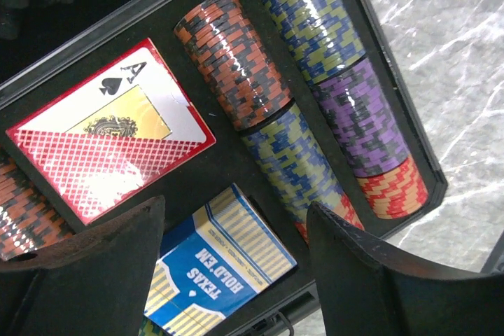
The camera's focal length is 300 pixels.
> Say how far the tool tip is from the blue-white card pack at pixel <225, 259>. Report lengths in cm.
About 4.8 cm.
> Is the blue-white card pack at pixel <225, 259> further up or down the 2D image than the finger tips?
Down.
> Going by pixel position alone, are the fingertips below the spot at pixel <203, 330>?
No.
